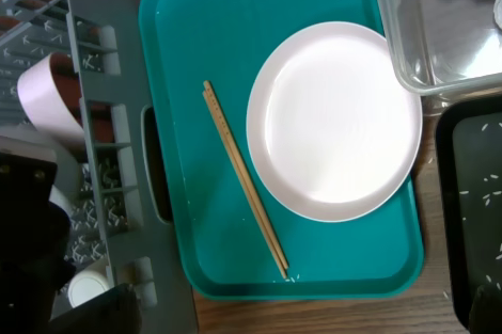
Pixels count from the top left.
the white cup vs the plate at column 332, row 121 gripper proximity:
plate
